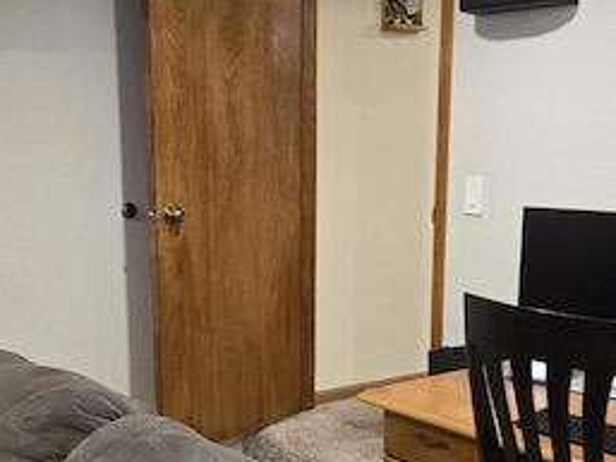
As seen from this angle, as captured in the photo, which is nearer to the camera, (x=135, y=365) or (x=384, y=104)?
(x=135, y=365)

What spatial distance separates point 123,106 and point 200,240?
57 cm

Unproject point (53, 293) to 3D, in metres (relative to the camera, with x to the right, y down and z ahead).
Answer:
(-0.93, 0.23, 3.93)

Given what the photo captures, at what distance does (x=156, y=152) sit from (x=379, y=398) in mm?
1481

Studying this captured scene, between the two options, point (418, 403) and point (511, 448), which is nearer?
point (511, 448)

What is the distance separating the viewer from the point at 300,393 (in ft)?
14.5

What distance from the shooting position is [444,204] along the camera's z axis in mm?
3657

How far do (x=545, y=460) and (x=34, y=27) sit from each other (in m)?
2.47

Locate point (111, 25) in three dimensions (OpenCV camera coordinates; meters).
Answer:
(-0.71, -0.74, 4.00)

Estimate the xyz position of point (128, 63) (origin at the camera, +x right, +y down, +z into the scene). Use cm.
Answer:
(-67, -61, 407)

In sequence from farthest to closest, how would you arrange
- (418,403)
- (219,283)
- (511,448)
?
(219,283)
(418,403)
(511,448)

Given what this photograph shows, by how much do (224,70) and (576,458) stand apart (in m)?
2.27

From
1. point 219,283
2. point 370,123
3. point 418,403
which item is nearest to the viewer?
point 418,403

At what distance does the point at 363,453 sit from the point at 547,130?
132 cm

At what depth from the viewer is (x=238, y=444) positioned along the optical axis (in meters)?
4.26

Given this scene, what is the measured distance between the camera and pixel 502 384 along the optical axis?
2.21 m

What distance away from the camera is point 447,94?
363 centimetres

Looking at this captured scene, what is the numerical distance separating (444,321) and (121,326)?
127 centimetres

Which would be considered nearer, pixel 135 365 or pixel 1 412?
pixel 1 412

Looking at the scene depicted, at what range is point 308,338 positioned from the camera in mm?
4400

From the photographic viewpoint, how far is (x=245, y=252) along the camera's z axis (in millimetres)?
4153

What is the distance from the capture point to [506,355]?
84.7 inches

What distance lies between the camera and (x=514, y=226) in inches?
136
